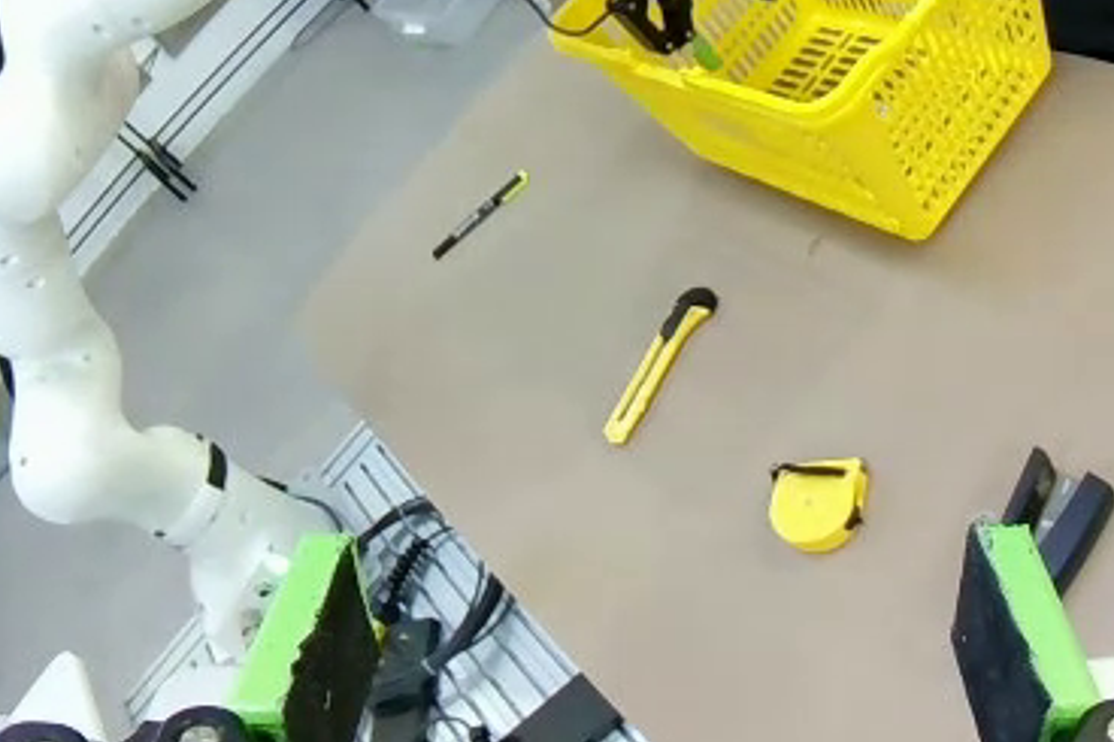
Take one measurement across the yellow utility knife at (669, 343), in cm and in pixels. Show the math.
Physical size ≈ 14.2 cm
Edges: (608, 436), (707, 288)
Apparent size = √((707 - 608)² + (436 - 288)²) = 178 px
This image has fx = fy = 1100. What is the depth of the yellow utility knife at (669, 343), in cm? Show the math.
Distance = focal length · physical size / apparent size = 1100 · 14.2 / 178 = 87.8 cm
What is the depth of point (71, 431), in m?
0.903
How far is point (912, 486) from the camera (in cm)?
67.3
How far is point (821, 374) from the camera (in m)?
0.772
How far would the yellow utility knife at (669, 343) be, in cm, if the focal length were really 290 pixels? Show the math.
Distance = focal length · physical size / apparent size = 290 · 14.2 / 178 = 23.1 cm
